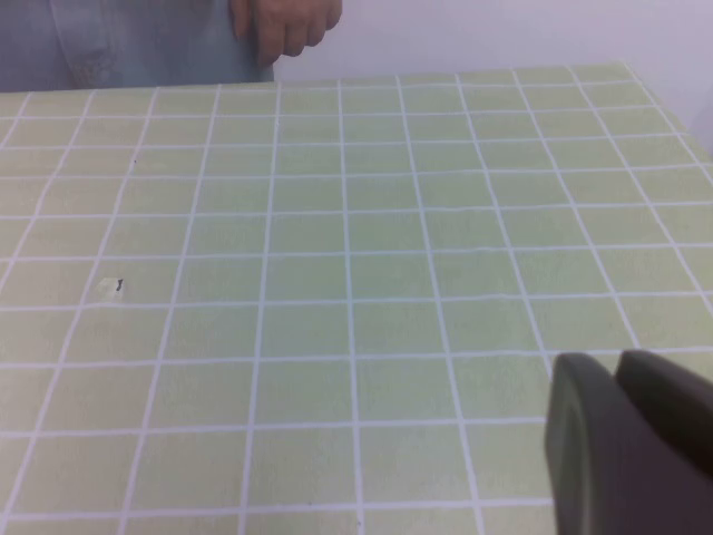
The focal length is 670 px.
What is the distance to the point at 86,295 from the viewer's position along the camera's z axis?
0.376 meters

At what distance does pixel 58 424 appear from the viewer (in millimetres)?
314

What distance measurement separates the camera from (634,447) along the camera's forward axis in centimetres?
8.4

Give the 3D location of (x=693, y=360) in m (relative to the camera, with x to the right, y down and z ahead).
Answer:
(0.176, 0.041, 0.355)

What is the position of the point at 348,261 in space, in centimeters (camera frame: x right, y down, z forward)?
(-0.4, -1.2, 40.4)

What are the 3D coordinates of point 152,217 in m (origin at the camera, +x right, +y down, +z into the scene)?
(-0.128, -0.041, 0.429)

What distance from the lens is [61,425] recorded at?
313mm

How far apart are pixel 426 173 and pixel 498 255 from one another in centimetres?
9.7

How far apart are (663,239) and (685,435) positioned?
14.77 inches

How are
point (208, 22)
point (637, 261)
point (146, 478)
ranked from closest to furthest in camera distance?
point (146, 478), point (637, 261), point (208, 22)

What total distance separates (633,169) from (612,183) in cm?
2.6

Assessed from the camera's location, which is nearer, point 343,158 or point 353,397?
point 353,397

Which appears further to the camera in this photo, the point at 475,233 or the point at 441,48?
the point at 441,48

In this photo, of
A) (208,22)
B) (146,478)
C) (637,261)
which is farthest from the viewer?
(208,22)

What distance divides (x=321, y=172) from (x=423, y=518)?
264mm

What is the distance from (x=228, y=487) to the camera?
11.60 inches

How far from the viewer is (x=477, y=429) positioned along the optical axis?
12.61 inches

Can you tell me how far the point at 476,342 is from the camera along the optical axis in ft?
1.185

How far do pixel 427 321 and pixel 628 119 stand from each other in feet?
0.949

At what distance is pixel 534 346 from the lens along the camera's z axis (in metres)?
0.360

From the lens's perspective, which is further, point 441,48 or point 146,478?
point 441,48

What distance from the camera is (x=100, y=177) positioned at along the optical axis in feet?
1.514

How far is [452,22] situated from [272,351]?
0.489 m
